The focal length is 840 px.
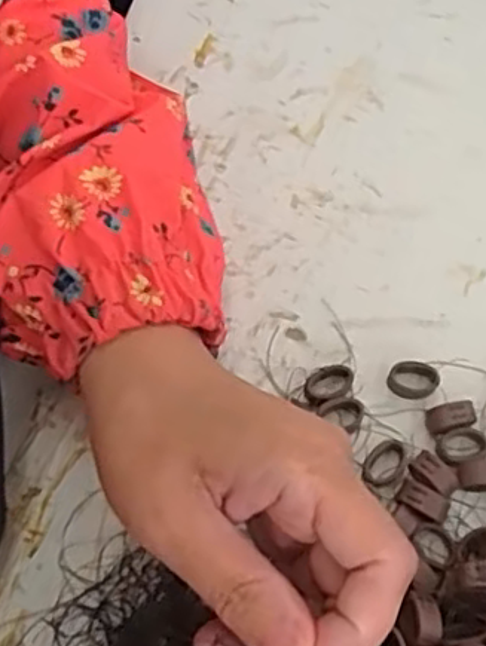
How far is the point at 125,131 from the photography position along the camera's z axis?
0.324 metres

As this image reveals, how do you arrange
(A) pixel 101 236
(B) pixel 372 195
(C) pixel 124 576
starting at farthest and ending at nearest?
1. (B) pixel 372 195
2. (C) pixel 124 576
3. (A) pixel 101 236

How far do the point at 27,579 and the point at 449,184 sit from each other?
25.1 centimetres

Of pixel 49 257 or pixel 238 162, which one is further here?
pixel 238 162

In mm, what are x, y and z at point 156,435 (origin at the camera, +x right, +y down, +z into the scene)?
(-26, 34, 265)

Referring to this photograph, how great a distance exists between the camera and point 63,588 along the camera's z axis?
33.7 cm

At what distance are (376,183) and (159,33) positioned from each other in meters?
0.137

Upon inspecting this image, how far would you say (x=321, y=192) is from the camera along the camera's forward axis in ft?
1.306

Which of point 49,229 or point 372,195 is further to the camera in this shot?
point 372,195

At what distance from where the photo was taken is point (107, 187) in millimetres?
309

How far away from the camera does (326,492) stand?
0.813 feet

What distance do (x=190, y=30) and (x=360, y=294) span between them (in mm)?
168

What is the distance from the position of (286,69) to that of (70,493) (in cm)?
22.9

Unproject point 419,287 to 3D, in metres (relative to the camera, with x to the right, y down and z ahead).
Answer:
(0.081, -0.016, 0.381)

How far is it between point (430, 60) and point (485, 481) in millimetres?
223

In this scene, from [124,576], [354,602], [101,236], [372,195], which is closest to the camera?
[354,602]

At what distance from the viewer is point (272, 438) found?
0.255 metres

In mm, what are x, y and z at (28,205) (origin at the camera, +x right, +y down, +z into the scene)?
(-76, -42, 307)

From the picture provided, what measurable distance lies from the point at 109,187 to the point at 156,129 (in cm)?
3.8

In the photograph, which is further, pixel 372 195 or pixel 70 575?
pixel 372 195

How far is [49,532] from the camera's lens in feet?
1.130

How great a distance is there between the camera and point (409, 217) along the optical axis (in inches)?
15.49

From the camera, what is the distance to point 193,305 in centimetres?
30.5
